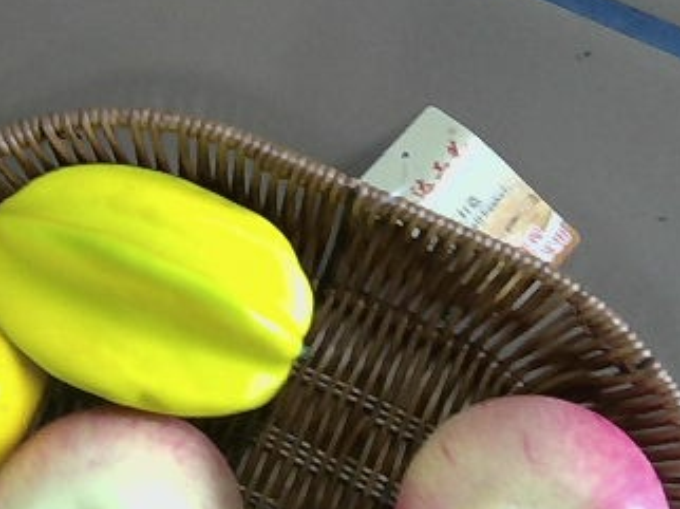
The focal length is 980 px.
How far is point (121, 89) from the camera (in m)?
0.358
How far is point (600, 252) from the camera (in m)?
0.348
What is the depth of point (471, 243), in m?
0.304
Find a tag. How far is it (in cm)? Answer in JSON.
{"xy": [442, 167], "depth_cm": 34.3}
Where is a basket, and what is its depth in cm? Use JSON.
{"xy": [442, 317], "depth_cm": 33.3}
